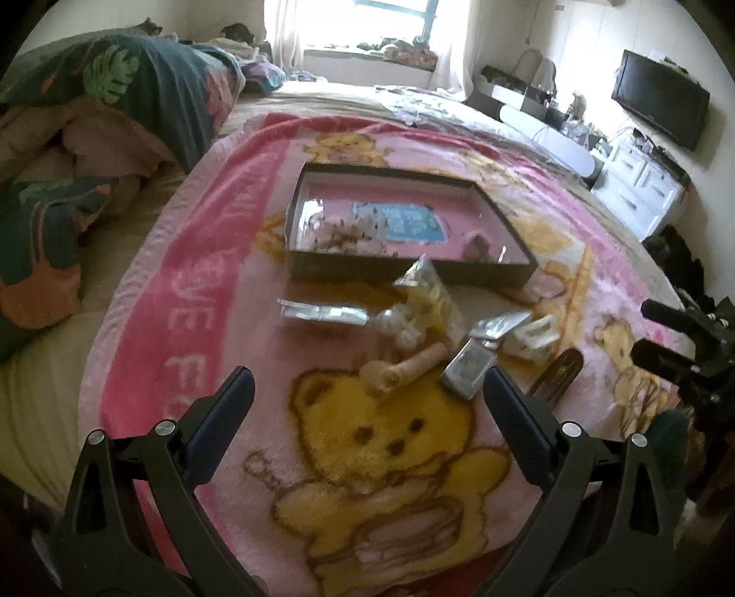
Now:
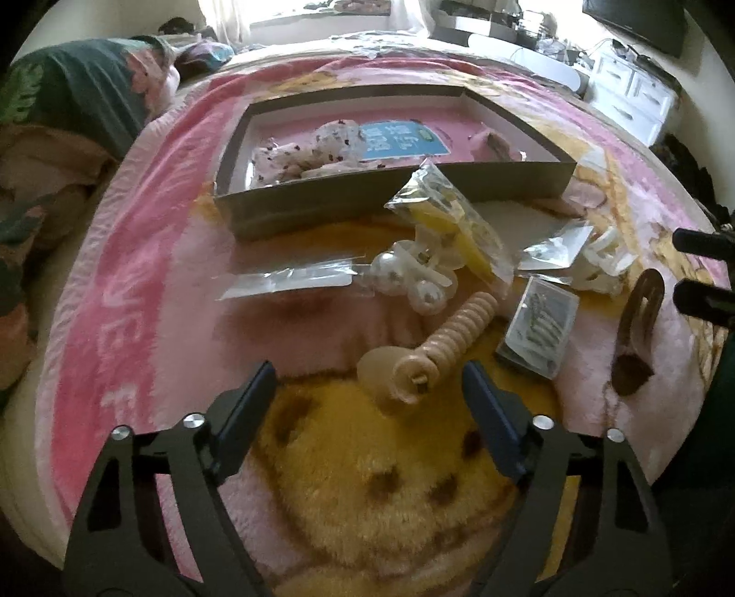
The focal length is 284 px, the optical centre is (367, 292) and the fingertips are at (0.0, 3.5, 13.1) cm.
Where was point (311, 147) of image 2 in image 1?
[351, 224]
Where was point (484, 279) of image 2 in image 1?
[443, 336]
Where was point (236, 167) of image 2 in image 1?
[294, 219]
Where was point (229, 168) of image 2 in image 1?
[291, 222]
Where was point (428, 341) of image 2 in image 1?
[401, 363]
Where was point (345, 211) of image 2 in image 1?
[366, 276]
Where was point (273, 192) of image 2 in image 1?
[324, 256]
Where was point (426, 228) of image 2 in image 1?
[414, 300]
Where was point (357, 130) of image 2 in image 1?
[385, 219]
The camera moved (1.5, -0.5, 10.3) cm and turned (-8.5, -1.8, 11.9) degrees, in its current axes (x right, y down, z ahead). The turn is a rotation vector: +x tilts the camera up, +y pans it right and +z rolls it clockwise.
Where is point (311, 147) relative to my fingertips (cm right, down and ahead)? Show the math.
Match in image 1: (351, 224)
Lens distortion: too large to triangulate
Estimated depth ≈ 19.5 cm
Right of the camera ≈ -4.3 cm
Down from the camera ≈ -11.2 cm
From the fingertips = (right, down, depth) - fingertips = (-4.3, -11.2, 19.5) - (0.0, 3.5, 13.1) = (-4.3, -14.7, 6.4) cm
Between the fingers? no
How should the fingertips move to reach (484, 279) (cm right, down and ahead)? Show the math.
Match in image 1: (443, 336)
Lens distortion: too large to triangulate
Estimated depth ≈ 14.4 cm
Right of the camera ≈ 6.3 cm
Down from the camera ≈ -0.7 cm
From the fingertips = (right, down, depth) - fingertips = (6.3, -0.7, 14.4) - (0.0, 3.5, 13.1) = (6.3, -4.2, 1.3) cm
Between the fingers? no
